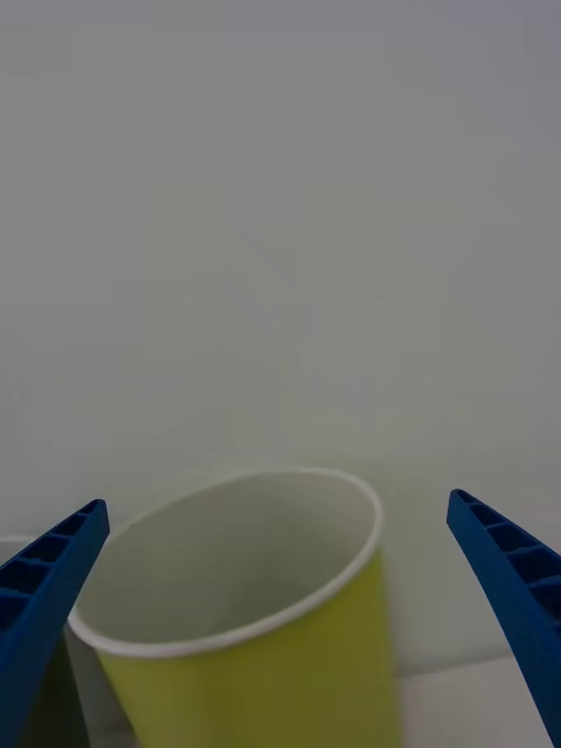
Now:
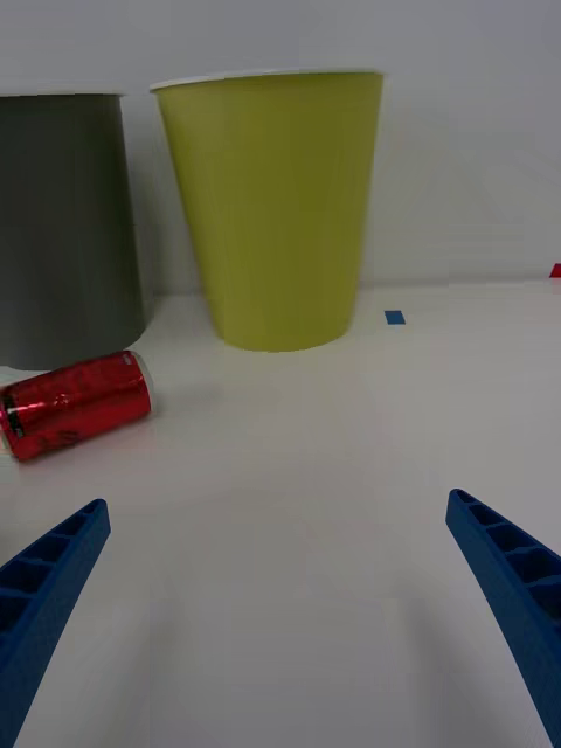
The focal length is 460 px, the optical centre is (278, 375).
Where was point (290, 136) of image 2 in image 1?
[262, 699]
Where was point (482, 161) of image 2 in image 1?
[520, 511]
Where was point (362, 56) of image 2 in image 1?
[343, 435]
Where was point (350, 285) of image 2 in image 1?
out of view
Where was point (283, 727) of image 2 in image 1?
out of view
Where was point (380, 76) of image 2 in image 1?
[378, 554]
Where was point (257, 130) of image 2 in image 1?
[210, 703]
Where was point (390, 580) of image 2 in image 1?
out of view
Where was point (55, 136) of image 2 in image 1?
out of view
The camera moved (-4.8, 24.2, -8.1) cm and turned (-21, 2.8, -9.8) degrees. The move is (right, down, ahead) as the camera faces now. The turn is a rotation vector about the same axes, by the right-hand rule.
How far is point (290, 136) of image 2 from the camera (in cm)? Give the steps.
In image 1: (262, 699)
Lens distortion: too large to triangulate
Depth ≈ 33.9 cm
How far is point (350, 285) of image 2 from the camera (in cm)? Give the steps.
In image 1: out of view, so can't triangulate
Depth ≈ 44.9 cm
